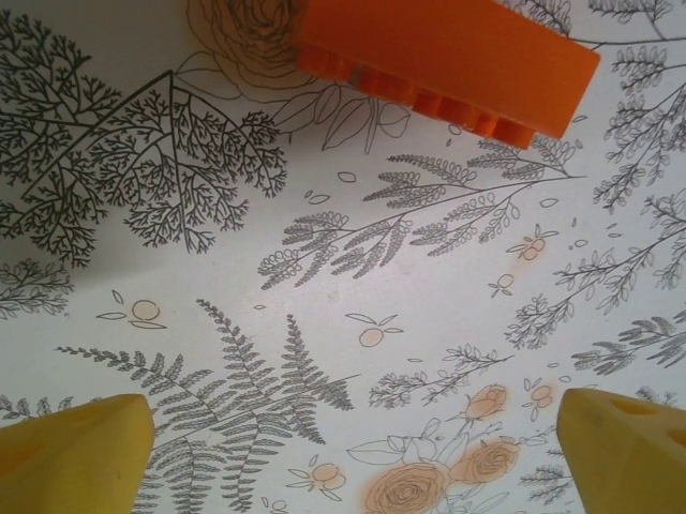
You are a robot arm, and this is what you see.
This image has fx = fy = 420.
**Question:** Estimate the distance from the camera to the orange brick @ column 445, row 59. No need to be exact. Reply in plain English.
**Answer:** Looks like 0.08 metres.

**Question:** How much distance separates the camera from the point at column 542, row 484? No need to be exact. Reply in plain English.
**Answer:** About 0.21 metres from the camera.

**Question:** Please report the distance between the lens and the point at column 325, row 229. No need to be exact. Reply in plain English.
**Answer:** Estimated at 0.13 metres.

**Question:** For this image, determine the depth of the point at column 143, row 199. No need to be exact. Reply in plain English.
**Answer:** Maybe 0.11 metres.

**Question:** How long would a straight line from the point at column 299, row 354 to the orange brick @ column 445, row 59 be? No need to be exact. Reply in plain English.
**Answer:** Estimated: 0.10 metres.

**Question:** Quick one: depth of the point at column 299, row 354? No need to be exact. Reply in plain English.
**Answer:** Roughly 0.14 metres from the viewpoint.

